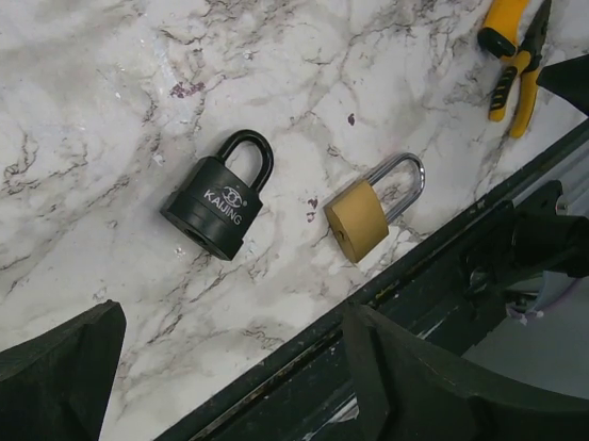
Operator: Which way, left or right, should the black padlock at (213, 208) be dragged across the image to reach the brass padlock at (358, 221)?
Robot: right
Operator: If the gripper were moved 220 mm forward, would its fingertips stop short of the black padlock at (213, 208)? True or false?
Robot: false
